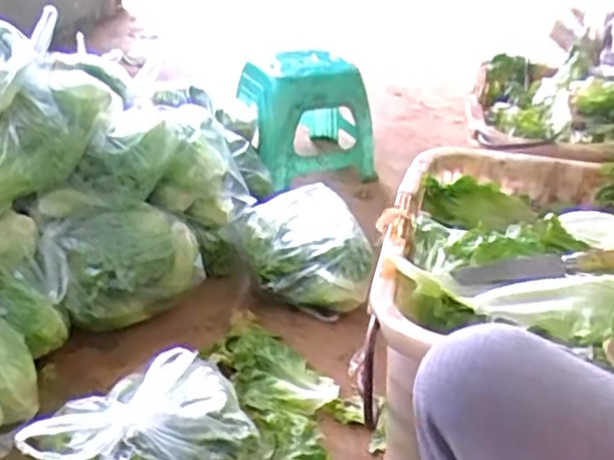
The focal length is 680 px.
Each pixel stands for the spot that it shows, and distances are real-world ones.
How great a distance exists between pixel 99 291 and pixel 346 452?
451 millimetres

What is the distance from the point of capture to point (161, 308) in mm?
1130

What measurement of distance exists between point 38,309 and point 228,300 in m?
0.305

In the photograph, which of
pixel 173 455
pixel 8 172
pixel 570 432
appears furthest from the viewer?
pixel 8 172

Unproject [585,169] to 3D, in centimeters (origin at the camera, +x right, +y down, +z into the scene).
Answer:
(37.2, -8.1, 91.0)

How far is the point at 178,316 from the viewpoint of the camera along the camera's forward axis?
114.1cm

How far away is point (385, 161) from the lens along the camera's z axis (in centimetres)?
180.3

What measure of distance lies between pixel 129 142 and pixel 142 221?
0.440ft

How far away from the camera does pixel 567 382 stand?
18.13 inches

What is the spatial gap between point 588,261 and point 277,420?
48.1 cm

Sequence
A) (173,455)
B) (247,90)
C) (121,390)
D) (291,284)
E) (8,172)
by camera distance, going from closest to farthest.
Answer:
(173,455)
(121,390)
(8,172)
(291,284)
(247,90)

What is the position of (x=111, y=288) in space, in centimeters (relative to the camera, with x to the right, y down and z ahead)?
(-30.8, 9.2, 107.3)

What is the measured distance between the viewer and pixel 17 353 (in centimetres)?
93.7

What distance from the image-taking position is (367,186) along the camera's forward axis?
165.9 cm

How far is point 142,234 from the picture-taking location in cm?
110.9

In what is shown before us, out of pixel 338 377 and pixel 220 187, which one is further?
pixel 220 187

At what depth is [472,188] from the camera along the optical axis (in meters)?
0.893

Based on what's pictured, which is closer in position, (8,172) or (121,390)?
(121,390)

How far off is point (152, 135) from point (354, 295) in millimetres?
434

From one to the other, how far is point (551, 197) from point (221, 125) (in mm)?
764

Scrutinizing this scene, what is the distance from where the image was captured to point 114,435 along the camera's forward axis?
2.407 ft

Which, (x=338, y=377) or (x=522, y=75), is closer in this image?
(x=338, y=377)

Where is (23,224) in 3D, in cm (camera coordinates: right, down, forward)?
(-43.9, -0.9, 105.8)
